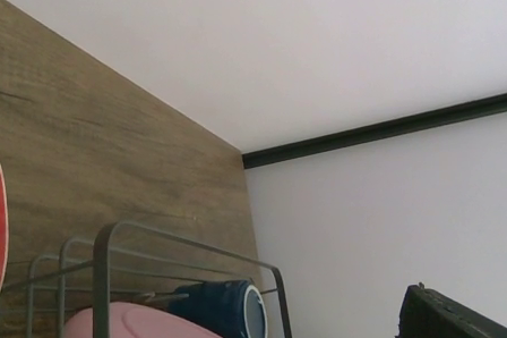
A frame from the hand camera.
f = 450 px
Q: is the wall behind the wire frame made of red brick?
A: No, the surface behind the wire frame has a brown wood-grain look.
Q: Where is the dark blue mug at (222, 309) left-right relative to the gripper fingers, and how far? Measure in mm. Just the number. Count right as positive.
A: 33
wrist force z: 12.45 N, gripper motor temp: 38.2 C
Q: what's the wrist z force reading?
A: The wrist z force reads 12.45 N.
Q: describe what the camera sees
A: A dark wire rack holding a dark blue cup-like item and a rounded pink item sits by a brown wood-grain surface, with plain pale surfaces, a dark strip, a sliver of something red at the left edge and a black part at the lower right.
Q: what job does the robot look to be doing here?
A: It may be handling dishes at a wire rack, but this one frame doesn't make the task certain.
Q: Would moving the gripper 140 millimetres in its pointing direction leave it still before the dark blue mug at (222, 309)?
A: yes
